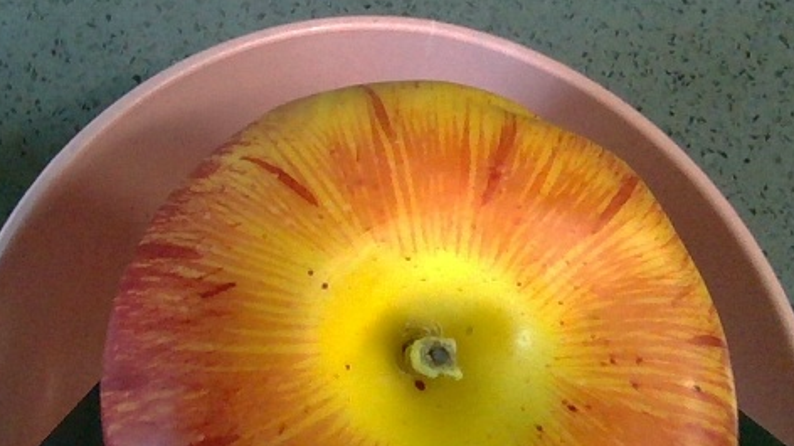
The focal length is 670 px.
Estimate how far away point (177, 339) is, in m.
0.062
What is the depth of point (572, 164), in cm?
6.8
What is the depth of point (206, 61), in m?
0.112
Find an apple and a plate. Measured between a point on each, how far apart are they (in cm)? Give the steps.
Apple: pixel (416, 352), depth ≈ 6.2 cm
Plate: pixel (24, 361), depth ≈ 10.3 cm
Difference across the image ≈ 5.5 cm
Depth difference = 10.3 − 6.2 = 4.1 cm
Distance = √(difference across the image² + depth difference²) = √(5.5² + 4.1²) = 6.9 cm
